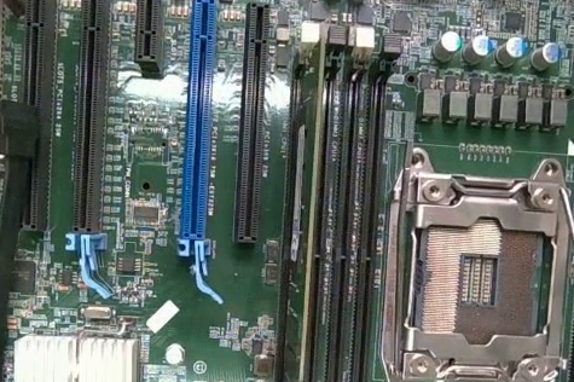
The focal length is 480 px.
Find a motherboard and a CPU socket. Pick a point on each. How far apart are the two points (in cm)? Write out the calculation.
Motherboard: at (309, 168), depth ≈ 18.4 cm
CPU socket: at (476, 244), depth ≈ 19.1 cm
Gap in the image plane ≈ 7.4 cm
Depth gap = 19.1 - 18.4 = 0.7 cm
Straight-line distance = √(gap in the image plane² + depth gap²) = √(7.4² + 0.7²) = 7.4 cm
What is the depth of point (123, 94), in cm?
18.4
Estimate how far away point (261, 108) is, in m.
0.184
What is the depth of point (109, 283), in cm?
18.7
